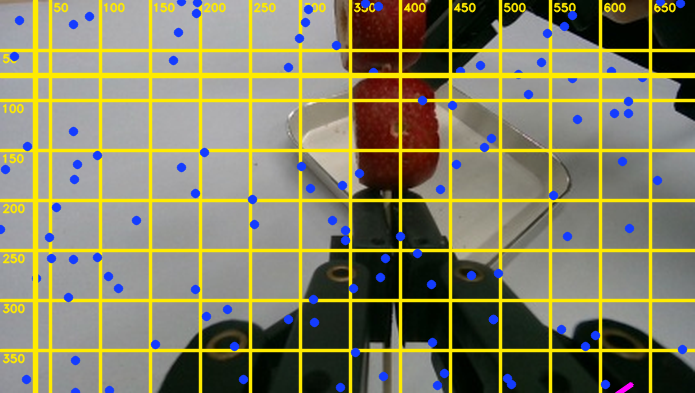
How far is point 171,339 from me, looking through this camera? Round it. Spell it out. fourteen centimetres
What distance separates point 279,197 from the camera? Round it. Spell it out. twenty centimetres
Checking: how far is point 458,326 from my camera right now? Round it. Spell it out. six centimetres
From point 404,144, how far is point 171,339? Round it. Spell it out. thirteen centimetres
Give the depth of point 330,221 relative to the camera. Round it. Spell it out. twenty centimetres
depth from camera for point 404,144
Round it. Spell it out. nine centimetres
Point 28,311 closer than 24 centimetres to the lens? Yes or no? yes
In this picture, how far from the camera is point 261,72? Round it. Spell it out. twenty-nine centimetres
